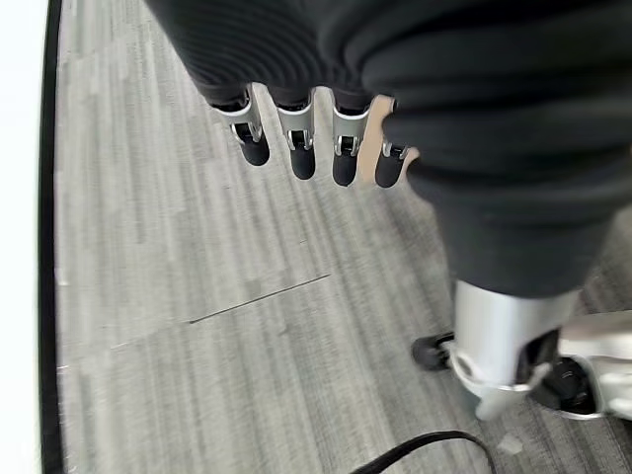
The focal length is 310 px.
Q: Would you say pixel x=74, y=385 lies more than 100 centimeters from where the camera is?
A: Nope
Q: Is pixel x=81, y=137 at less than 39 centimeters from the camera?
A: Nope
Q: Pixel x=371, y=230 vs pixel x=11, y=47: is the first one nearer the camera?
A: Yep
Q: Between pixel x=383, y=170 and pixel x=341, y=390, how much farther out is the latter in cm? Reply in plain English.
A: Taking pixel x=383, y=170 as the reference, pixel x=341, y=390 is farther away by 32.9 centimeters.
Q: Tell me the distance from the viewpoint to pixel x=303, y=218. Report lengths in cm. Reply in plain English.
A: Pixel x=303, y=218 lies at roughly 58.6 centimeters from the camera.
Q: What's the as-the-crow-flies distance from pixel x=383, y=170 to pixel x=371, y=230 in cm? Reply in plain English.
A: The straight-line distance between pixel x=383, y=170 and pixel x=371, y=230 is 38.8 centimeters.
